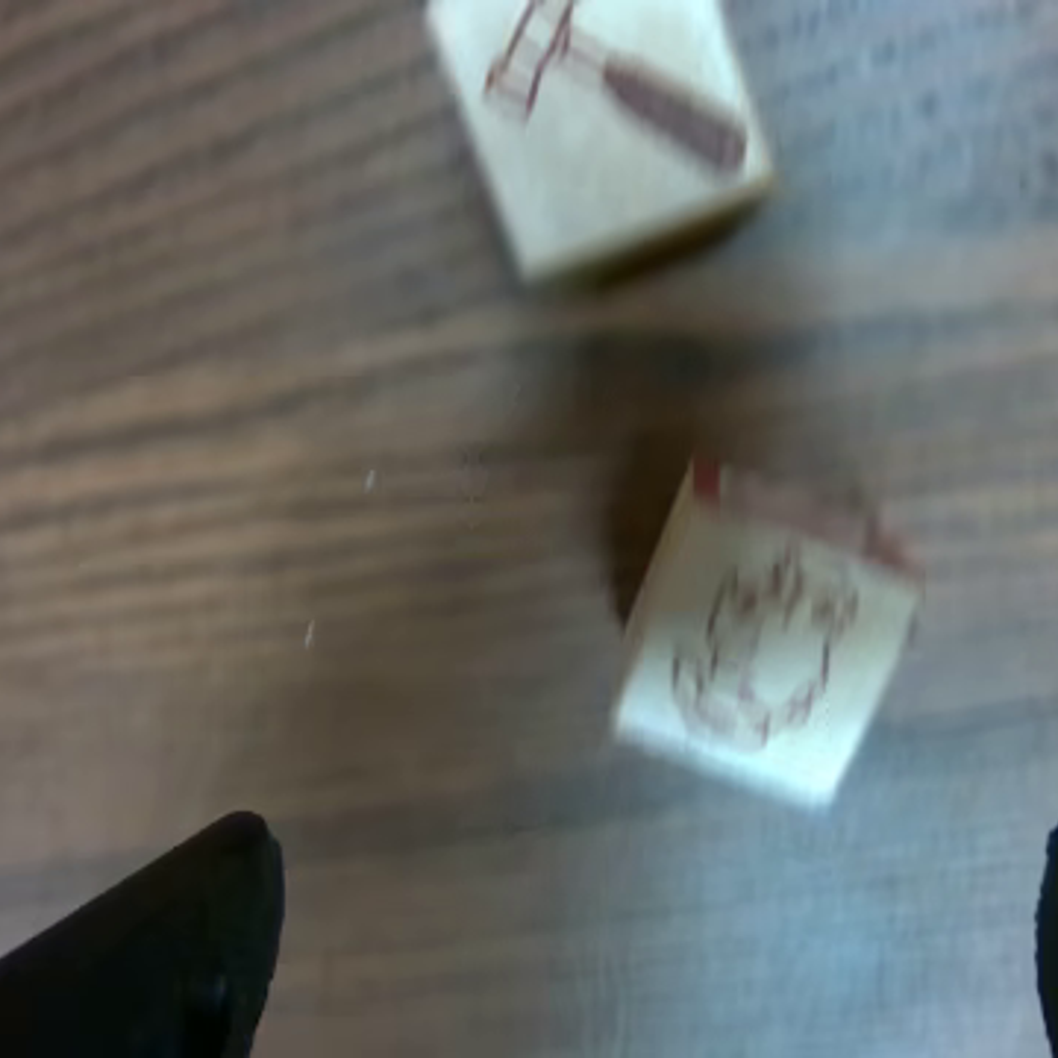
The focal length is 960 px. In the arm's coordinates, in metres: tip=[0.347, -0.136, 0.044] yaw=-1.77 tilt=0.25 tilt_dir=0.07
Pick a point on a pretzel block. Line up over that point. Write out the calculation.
Pretzel block: at (601, 89)
Spot straight below the gripper: (649, 774)
Gap right in the picture: about -0.006 m
Gap up in the picture: about 0.076 m
Picture right, in the arm's axes = (cos(yaw), sin(yaw)) = (cos(-1.77), sin(-1.77)) = (-0.198, -0.980)
Picture up, in the arm's axes = (-sin(yaw), cos(yaw)) = (0.980, -0.198)
Move = gap right * picture right + gap up * picture up = -0.006 * (-0.198, -0.980) + 0.076 * (0.980, -0.198) = (0.076, -0.009) m
New position = tip + move = (0.347, -0.136) + (0.076, -0.009) = (0.423, -0.145) m
Length of the move = sqrt(0.076^2 + (-0.009)^2) = 0.077 m
Lined up before moving (within 0.02 m)? 0.077 >= 0.02, so no
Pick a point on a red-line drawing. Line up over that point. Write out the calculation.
Red-line drawing: at (659, 113)
Spot straight below the gripper: (649, 774)
Gap right in the picture: about 0.000 m
Gap up in the picture: about 0.074 m
Picture right, in the arm's axes = (cos(yaw), sin(yaw)) = (cos(-1.77), sin(-1.77)) = (-0.198, -0.980)
Picture up, in the arm's axes = (-sin(yaw), cos(yaw)) = (0.980, -0.198)
Move = gap right * picture right + gap up * picture up = 0.000 * (-0.198, -0.980) + 0.074 * (0.980, -0.198) = (0.073, -0.015) m
New position = tip + move = (0.347, -0.136) + (0.073, -0.015) = (0.420, -0.151) m
Length of the move = sqrt(0.073^2 + (-0.015)^2) = 0.075 m
Lined up before moving (within 0.02 m)? 0.075 >= 0.02, so no
